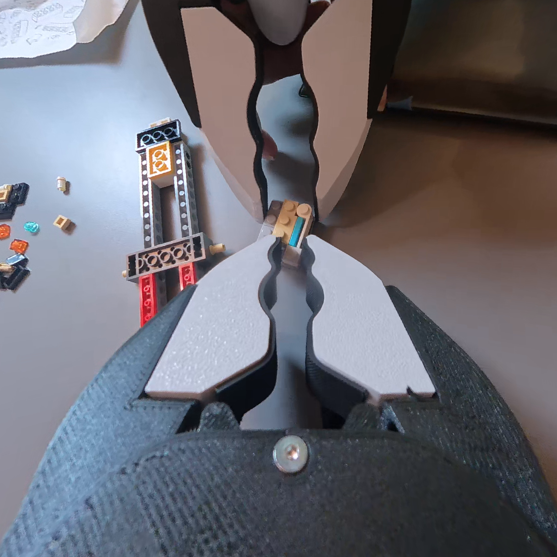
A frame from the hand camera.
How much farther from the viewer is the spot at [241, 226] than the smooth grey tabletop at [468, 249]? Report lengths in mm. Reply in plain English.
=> The gap is 34 millimetres.
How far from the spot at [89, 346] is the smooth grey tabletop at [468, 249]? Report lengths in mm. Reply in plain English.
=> Somewhere around 218 millimetres.
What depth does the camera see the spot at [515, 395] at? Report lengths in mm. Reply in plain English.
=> 123 millimetres or so.
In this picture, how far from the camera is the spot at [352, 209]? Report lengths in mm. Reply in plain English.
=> Depth: 160 millimetres.
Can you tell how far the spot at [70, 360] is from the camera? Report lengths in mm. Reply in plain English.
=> Maybe 179 millimetres.
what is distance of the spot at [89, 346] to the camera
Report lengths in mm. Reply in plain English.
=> Estimated at 178 millimetres.
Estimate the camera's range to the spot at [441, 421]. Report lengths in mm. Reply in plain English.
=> The spot at [441, 421] sits about 60 millimetres away.
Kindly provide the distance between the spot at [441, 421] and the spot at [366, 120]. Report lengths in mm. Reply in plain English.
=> About 113 millimetres apart.
